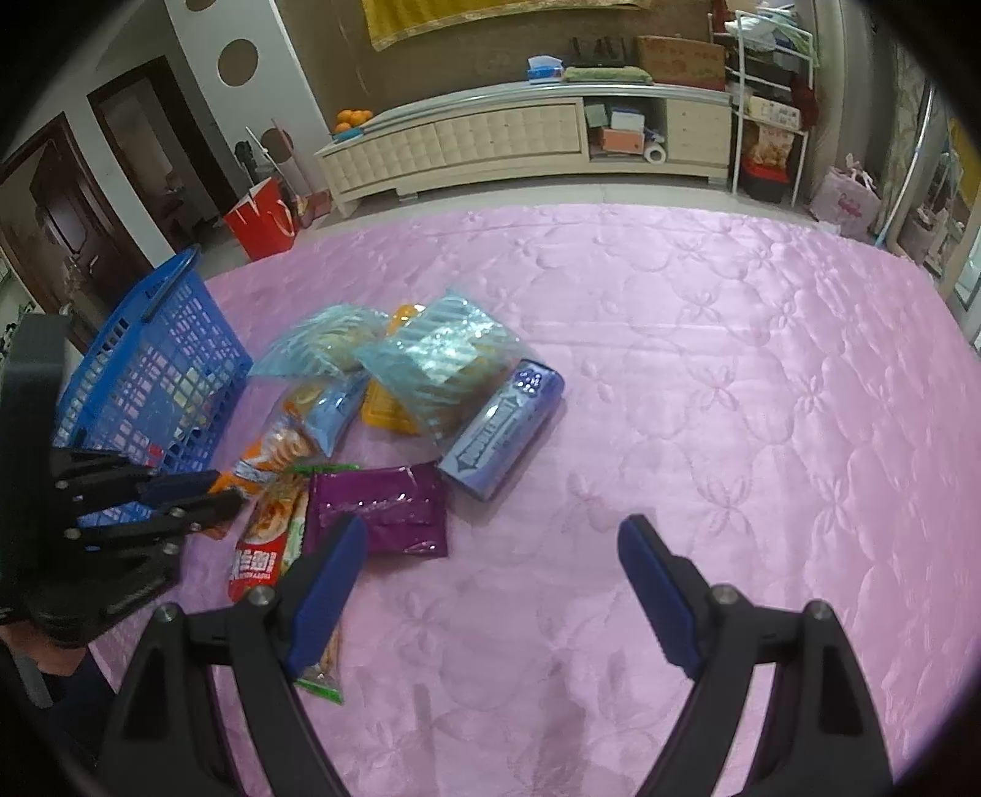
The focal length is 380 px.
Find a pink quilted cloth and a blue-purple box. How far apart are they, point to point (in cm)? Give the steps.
Pink quilted cloth: at (736, 399), depth: about 18.3 cm
Blue-purple box: at (503, 430), depth: about 18.5 cm
Difference across the image: about 13.6 cm
Depth difference = 18.5 - 18.3 = 0.2 cm
Total distance = sqrt(difference across the image^2 + depth difference^2) = sqrt(13.6^2 + 0.2^2) = 13.6 cm
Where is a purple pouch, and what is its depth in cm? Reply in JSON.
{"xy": [381, 515], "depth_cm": 18.3}
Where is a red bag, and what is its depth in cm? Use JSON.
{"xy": [261, 224], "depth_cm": 125.3}
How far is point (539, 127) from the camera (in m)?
1.084
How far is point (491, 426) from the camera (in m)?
0.188
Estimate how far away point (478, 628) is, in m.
0.152
